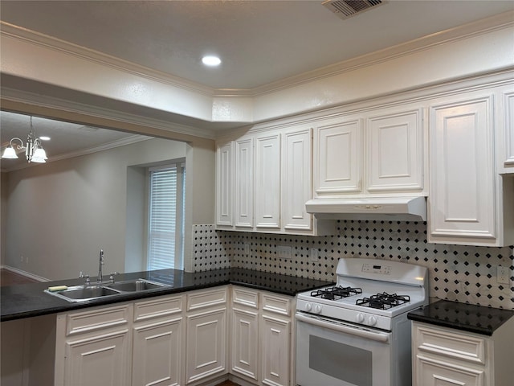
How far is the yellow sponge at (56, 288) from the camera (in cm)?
278.0
